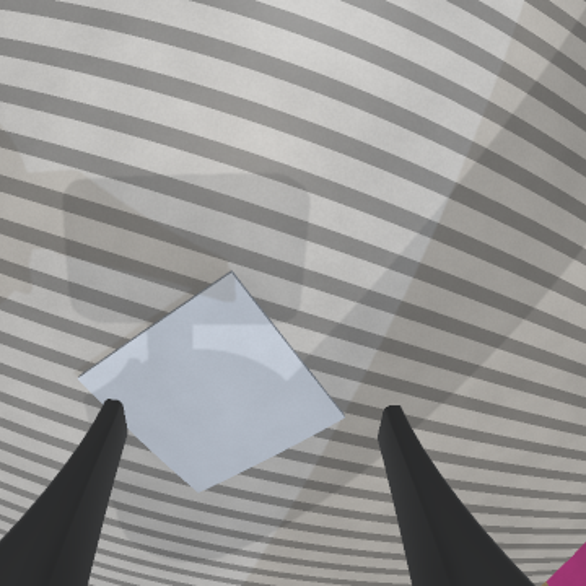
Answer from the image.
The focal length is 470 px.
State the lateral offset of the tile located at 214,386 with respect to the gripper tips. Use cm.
1.4 cm left

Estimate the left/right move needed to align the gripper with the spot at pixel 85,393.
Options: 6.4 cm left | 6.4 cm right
6.4 cm left

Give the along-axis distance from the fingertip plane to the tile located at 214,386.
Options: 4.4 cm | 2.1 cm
4.4 cm

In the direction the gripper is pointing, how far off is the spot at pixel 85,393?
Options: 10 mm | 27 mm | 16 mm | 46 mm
46 mm

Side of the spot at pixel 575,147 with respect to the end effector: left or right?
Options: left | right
right

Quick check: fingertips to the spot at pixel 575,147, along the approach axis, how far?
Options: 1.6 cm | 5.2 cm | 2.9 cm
5.2 cm

